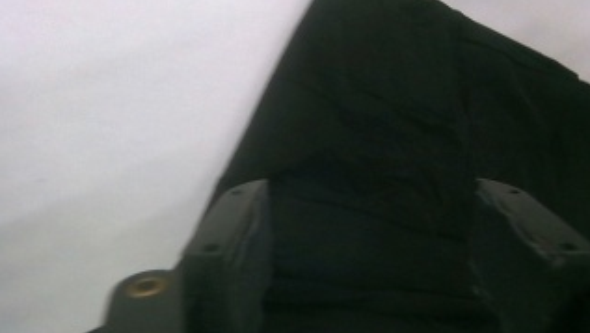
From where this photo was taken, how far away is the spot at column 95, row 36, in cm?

21.0 cm

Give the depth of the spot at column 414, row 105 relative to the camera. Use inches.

9.1 in

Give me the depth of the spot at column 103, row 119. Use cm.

19.0 cm

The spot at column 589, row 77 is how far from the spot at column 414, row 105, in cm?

17.0 cm

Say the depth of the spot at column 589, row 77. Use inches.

11.5 in

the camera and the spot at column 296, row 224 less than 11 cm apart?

no

